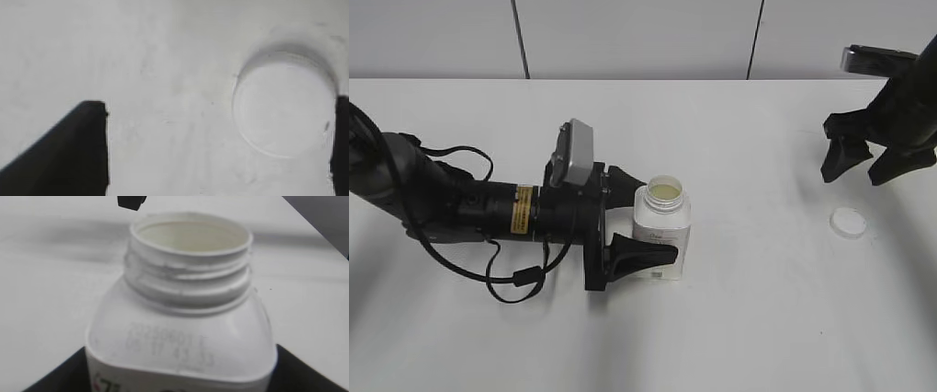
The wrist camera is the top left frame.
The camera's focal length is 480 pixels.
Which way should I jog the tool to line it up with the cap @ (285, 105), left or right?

right

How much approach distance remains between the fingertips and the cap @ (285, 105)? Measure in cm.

6.0

